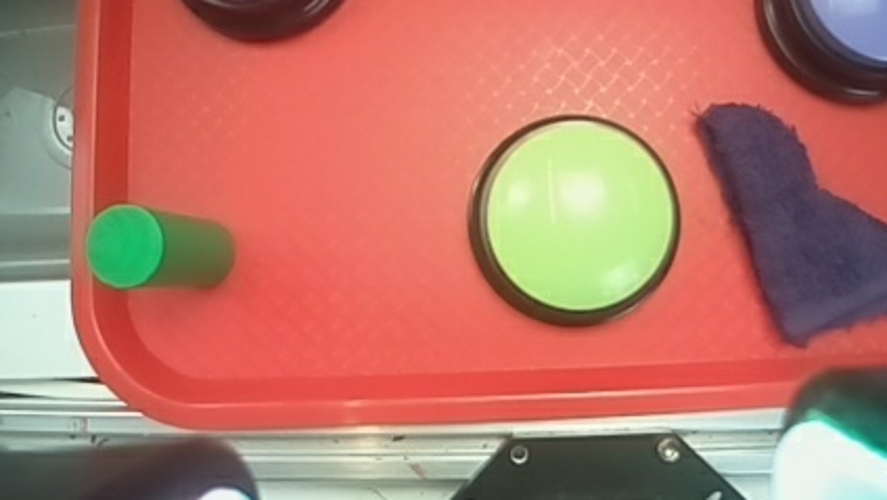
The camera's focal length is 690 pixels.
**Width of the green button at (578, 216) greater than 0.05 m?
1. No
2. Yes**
2. Yes

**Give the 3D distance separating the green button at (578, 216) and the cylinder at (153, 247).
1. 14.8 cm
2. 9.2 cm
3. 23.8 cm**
1. 14.8 cm

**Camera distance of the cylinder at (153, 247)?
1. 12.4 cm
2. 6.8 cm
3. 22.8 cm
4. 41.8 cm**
3. 22.8 cm

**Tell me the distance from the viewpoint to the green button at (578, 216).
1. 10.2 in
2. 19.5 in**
1. 10.2 in

